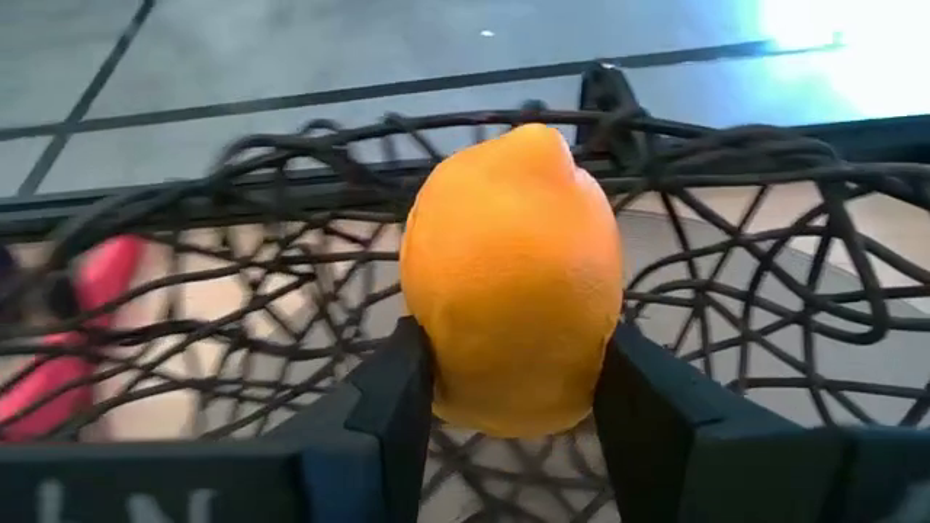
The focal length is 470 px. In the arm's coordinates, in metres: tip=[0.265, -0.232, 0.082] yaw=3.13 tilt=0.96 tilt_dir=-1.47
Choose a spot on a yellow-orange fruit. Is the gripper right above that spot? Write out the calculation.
Yellow-orange fruit: pixel (510, 276)
Spot straight below the gripper: (508, 341)
Gap right in the picture ≈ 0.002 m
Gap up in the picture ≈ -0.001 m
Picture right, in the arm's axes = (cos(yaw), sin(yaw)) = (cos(3.13), sin(3.13)) = (-1.000, 0.012)
Picture up, in the arm's axes = (-sin(yaw), cos(yaw)) = (-0.012, -1.000)
Move = gap right * picture right + gap up * picture up = 0.002 * (-1.000, 0.012) + (-0.001) * (-0.012, -1.000) = (-0.002, 0.001) m
Goal = tip + move = (0.265, -0.232) + (-0.002, 0.001) = (0.263, -0.231) m
Distance to move = sqrt((-0.002)^2 + 0.001^2) = 0.002 m
Lined up (within 0.02 m)? 0.002 < 0.02, so yes
